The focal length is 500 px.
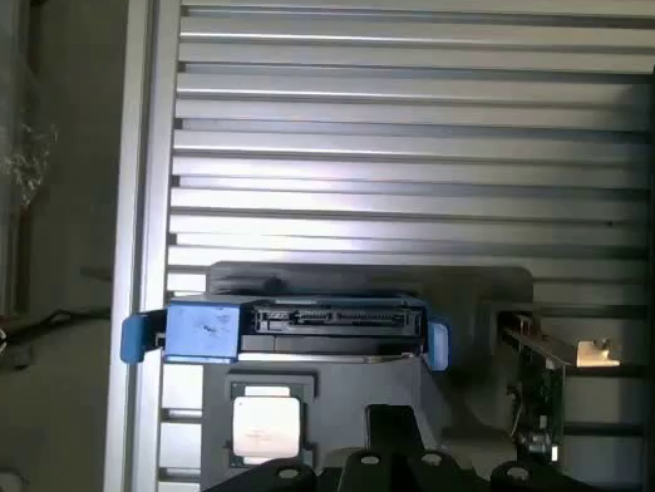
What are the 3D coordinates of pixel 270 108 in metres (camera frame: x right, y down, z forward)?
(-0.039, -0.095, 0.341)

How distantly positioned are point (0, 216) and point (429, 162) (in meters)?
1.070

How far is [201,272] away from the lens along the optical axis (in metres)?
0.344

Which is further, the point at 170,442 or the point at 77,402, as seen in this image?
the point at 77,402

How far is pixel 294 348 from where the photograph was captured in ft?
0.591

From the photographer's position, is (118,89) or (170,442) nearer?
(170,442)

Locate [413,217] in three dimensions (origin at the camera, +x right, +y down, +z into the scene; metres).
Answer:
(0.059, -0.019, 0.336)

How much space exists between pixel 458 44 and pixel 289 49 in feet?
0.386

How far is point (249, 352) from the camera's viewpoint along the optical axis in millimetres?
181

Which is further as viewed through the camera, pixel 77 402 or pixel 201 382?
pixel 77 402

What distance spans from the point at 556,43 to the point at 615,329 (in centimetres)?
20.1

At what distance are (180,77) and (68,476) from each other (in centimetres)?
122.6

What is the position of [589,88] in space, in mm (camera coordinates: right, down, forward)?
(181, -109, 328)

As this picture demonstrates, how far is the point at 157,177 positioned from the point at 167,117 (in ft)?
0.140

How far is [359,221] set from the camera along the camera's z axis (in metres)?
0.337

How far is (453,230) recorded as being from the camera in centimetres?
33.3

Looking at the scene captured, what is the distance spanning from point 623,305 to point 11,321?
19.29 inches

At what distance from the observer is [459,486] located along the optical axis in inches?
3.67

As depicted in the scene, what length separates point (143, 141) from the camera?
1.139 feet

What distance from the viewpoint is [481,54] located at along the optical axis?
33.2cm

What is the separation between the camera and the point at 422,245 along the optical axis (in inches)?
13.20
